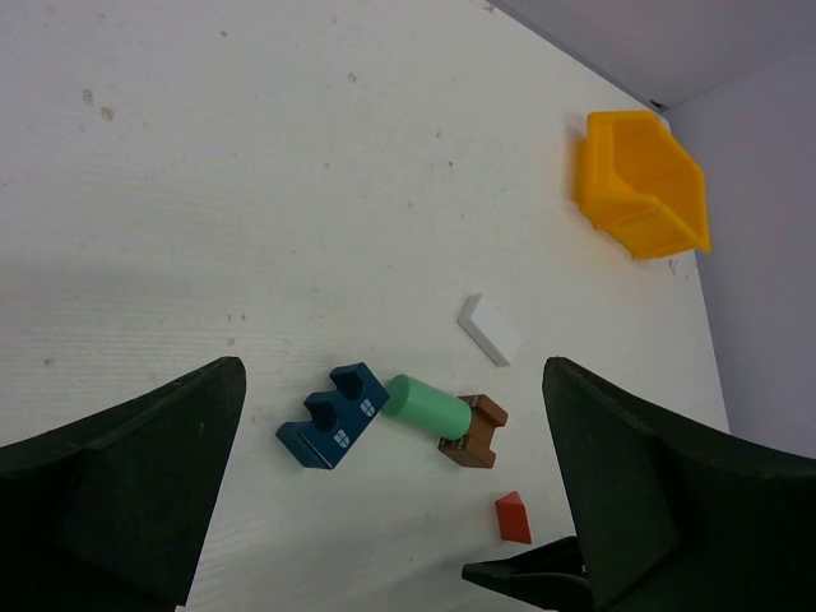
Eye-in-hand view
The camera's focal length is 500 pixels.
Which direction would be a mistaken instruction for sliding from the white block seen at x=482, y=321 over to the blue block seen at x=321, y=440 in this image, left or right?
right
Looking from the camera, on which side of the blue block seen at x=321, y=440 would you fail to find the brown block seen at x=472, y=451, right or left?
left
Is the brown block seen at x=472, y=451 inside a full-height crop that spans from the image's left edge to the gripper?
no
